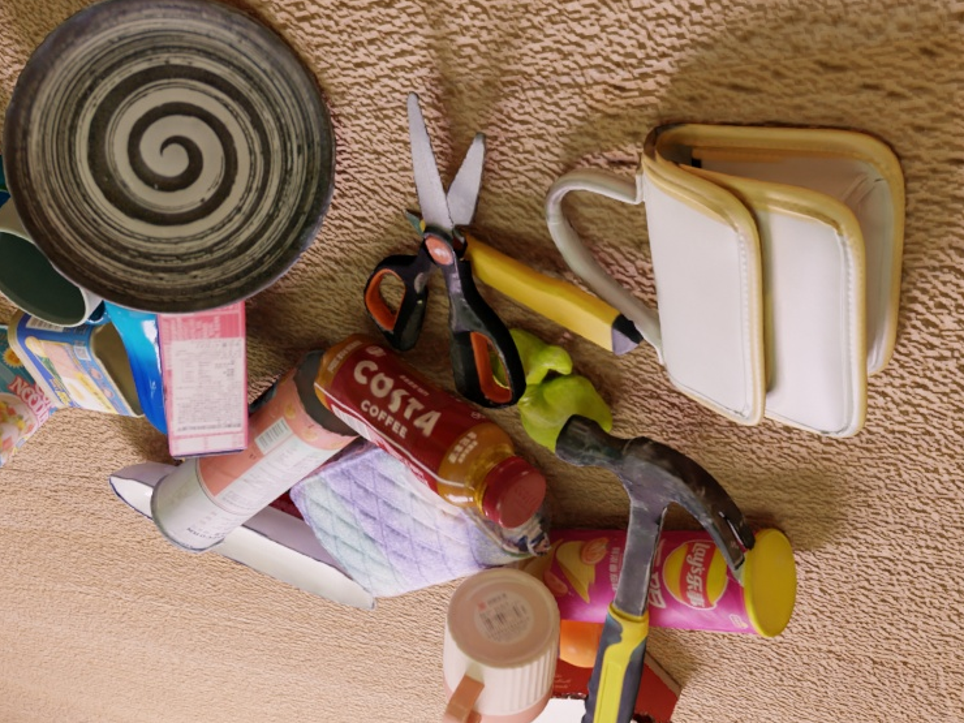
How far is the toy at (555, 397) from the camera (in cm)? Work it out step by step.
Edges: (555, 344), (555, 451)
Real size across the view ≈ 6.8 cm
Size in the image = 451 - 344 = 107 px
Focal length ≈ 1200 px
Depth = focal length × real size / size in the image = 1200 × 6.8 / 107 = 76.3 cm
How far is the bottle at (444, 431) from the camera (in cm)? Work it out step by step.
Edges: (325, 351), (539, 510)
Real size across the view ≈ 16.9 cm
Size in the image = √((539 - 325)² + (510 - 351)²) = 267 px
Depth = focal length × real size / size in the image = 1200 × 16.9 / 267 = 76.0 cm
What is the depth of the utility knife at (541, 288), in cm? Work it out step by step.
Edges: (465, 248), (641, 343)
Real size across the view ≈ 11.3 cm
Size in the image = √((641 - 465)² + (343 - 248)²) = 200 px
Depth = focal length × real size / size in the image = 1200 × 11.3 / 200 = 67.8 cm
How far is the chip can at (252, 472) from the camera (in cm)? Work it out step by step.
Edges: (151, 505), (324, 355)
Real size across the view ≈ 17.2 cm
Size in the image = √((324 - 151)² + (505 - 355)²) = 229 px
Depth = focal length × real size / size in the image = 1200 × 17.2 / 229 = 90.1 cm
